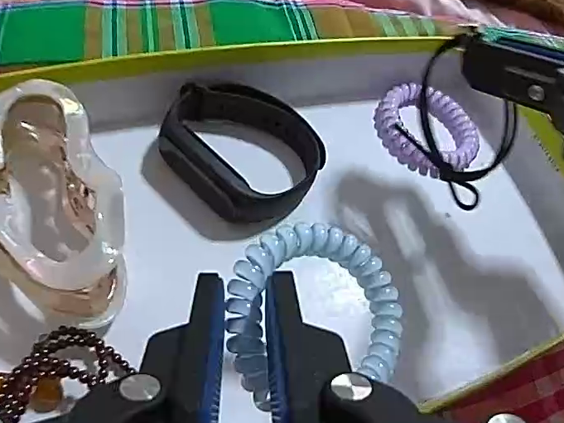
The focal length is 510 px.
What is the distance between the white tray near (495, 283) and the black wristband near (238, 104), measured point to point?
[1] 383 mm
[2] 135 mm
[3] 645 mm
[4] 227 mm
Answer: 2
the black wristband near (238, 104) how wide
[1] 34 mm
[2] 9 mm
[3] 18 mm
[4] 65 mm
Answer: 4
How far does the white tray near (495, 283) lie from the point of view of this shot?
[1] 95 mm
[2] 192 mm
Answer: 2
